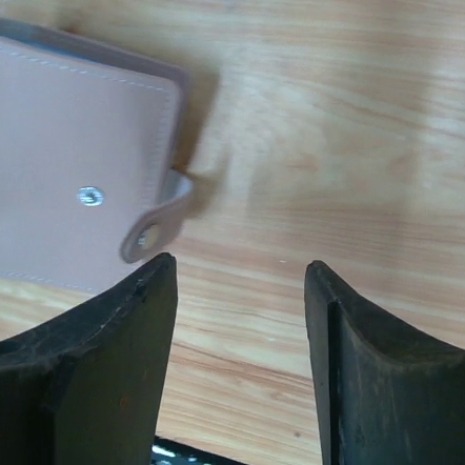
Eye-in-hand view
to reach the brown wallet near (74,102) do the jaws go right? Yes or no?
No.
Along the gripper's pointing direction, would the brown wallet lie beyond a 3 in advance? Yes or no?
No.
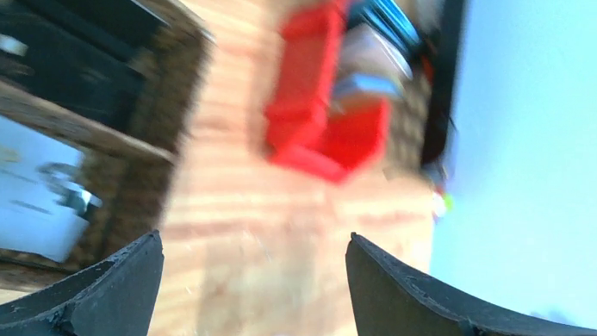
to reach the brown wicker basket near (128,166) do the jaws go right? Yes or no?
No.
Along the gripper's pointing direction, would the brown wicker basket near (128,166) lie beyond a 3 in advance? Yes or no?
Yes.
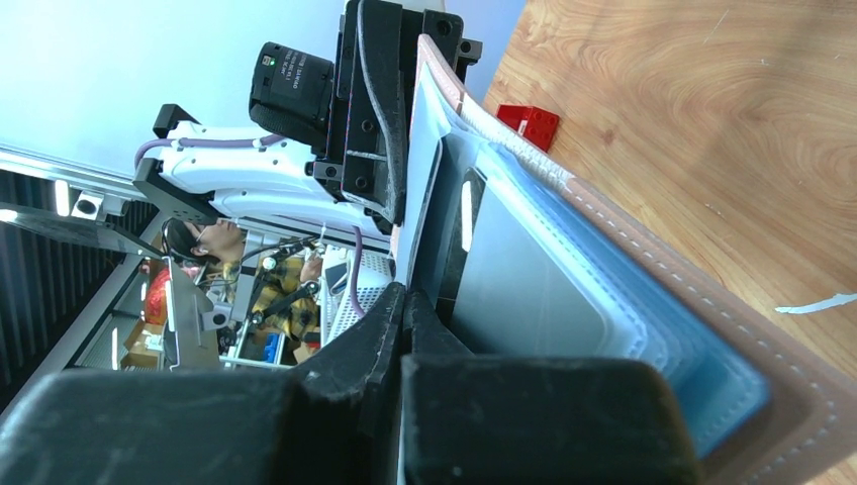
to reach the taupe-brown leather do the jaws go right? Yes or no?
Yes.
